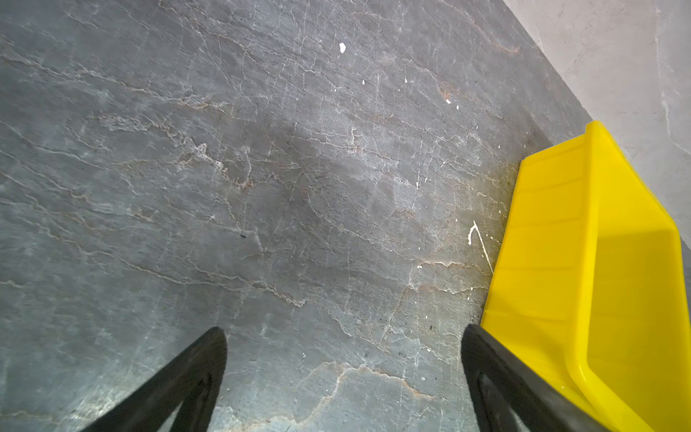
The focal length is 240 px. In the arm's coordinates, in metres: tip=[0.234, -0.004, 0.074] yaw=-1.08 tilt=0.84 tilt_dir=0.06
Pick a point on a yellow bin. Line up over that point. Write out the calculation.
Yellow bin: at (586, 311)
Spot straight below the gripper: (296, 325)
Error right in the picture ≈ 0.176 m
Error up in the picture ≈ 0.006 m
Picture right, in the arm's axes = (cos(yaw), sin(yaw)) = (cos(-1.08), sin(-1.08)) = (0.471, -0.882)
Picture up, in the arm's axes = (-sin(yaw), cos(yaw)) = (0.882, 0.471)
Move = error right × picture right + error up × picture up = 0.176 × (0.471, -0.882) + 0.006 × (0.882, 0.471) = (0.088, -0.152) m
New position = tip + move = (0.234, -0.004) + (0.088, -0.152) = (0.322, -0.156) m
Distance to move = √(0.088² + (-0.152)²) = 0.176 m
Lined up before the move (within 0.02 m)? 0.176 ≥ 0.02, so no
